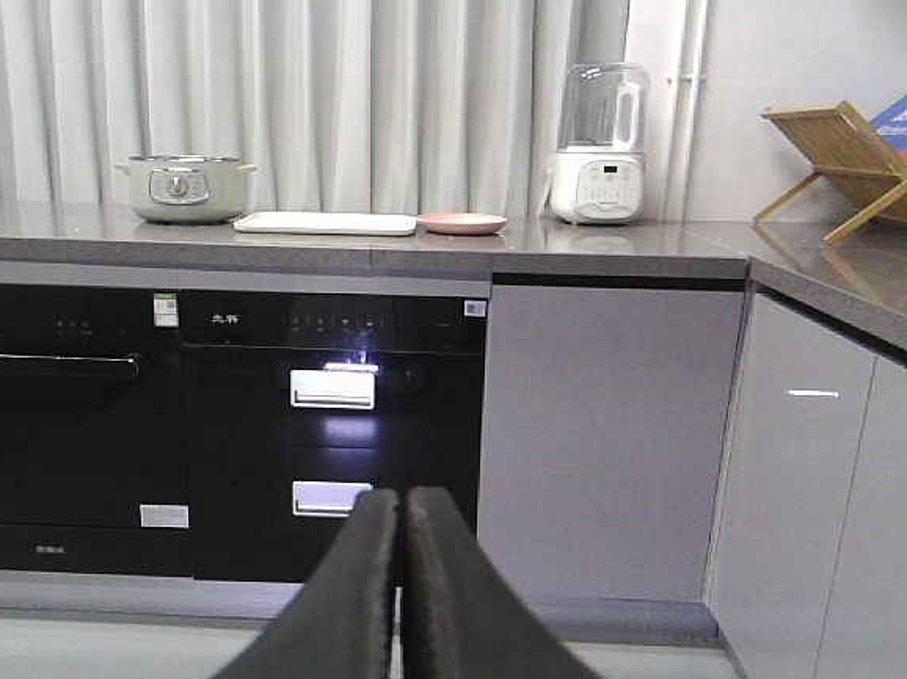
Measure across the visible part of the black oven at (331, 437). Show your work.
Physical size ≈ 58.4 cm
Edge pixels: (188, 434), (478, 441)
Size in pixels = √((478 - 188)² + (441 - 434)²) = 290 px
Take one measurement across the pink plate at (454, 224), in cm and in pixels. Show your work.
Physical size ≈ 18.2 cm
Edge pixels: (419, 224), (506, 224)
Size in pixels = 506 - 419 = 87 px
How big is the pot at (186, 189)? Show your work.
Physical size ≈ 23.6 cm
Edge pixels: (131, 189), (244, 189)
Size in pixels = 244 - 131 = 113 px
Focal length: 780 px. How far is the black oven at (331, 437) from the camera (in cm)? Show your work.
Distance = focal length · physical size / size in pixels = 780 · 58.4 / 290 = 157.1 cm
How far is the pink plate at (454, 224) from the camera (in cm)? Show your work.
Distance = focal length · physical size / size in pixels = 780 · 18.2 / 87 = 163.2 cm
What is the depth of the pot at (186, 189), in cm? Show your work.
Distance = focal length · physical size / size in pixels = 780 · 23.6 / 113 = 162.9 cm
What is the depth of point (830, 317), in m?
1.180
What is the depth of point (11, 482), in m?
1.617
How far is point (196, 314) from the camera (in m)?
1.500
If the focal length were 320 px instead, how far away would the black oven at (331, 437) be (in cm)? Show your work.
Distance = focal length · physical size / size in pixels = 320 · 58.4 / 290 = 64.4 cm
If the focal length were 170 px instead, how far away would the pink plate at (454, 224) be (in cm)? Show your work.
Distance = focal length · physical size / size in pixels = 170 · 18.2 / 87 = 35.6 cm
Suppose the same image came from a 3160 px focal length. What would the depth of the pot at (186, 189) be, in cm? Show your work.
Distance = focal length · physical size / size in pixels = 3160 · 23.6 / 113 = 660.0 cm
